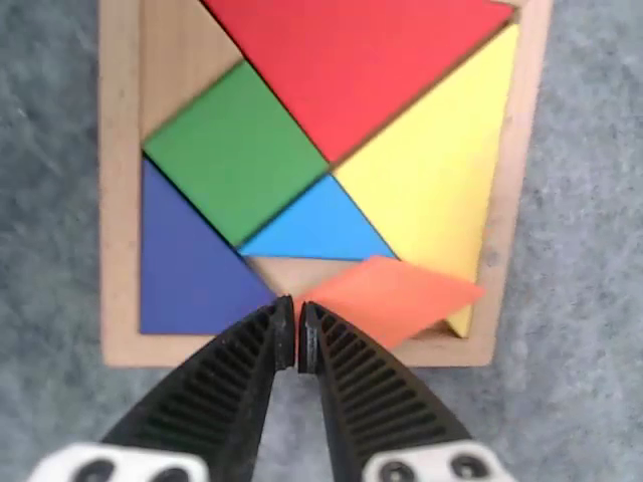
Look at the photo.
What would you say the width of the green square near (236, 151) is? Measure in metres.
0.035 metres.
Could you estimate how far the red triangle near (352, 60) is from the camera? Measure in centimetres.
12.2 centimetres.
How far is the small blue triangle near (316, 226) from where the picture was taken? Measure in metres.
0.130 metres.
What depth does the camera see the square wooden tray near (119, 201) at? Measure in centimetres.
11.9 centimetres.
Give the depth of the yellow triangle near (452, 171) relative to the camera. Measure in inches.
5.3 inches.
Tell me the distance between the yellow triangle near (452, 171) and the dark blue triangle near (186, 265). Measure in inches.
3.2 inches.
